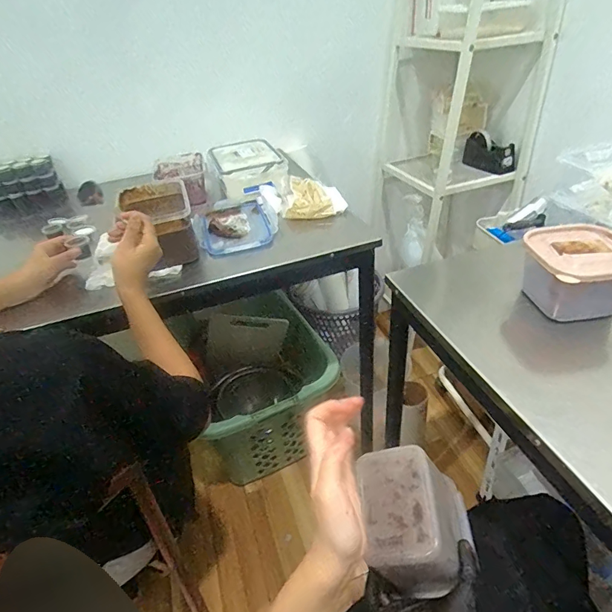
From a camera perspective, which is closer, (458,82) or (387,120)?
(458,82)

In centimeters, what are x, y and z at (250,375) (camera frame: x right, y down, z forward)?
(-18.4, 23.3, 142.1)

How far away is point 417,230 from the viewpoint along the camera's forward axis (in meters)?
1.369

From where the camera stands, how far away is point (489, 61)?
46.69 inches

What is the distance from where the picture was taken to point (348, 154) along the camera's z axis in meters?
1.430

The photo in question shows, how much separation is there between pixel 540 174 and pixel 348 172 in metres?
0.582

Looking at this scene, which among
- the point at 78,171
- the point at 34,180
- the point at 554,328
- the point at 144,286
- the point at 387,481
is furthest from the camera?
the point at 78,171

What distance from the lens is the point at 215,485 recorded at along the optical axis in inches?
48.30

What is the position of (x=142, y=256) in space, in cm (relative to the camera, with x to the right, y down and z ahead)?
(-25.0, -7.6, 65.1)

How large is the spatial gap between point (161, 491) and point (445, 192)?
0.997 meters

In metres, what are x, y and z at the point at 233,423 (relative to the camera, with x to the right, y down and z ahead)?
(-0.171, 0.275, 1.003)

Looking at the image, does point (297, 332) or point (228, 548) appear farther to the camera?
point (297, 332)

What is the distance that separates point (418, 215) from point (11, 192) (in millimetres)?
1117

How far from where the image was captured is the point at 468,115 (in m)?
1.294

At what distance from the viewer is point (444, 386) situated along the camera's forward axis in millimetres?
1356

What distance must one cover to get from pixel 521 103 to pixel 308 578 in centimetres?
129.6

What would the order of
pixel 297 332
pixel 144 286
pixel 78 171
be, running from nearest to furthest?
pixel 144 286 < pixel 78 171 < pixel 297 332

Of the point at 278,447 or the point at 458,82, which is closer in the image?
the point at 458,82

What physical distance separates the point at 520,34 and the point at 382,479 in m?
1.144

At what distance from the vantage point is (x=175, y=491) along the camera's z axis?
2.411 ft

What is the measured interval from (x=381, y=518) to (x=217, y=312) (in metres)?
0.868

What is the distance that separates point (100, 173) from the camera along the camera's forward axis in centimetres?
119.1

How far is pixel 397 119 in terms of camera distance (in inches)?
55.87
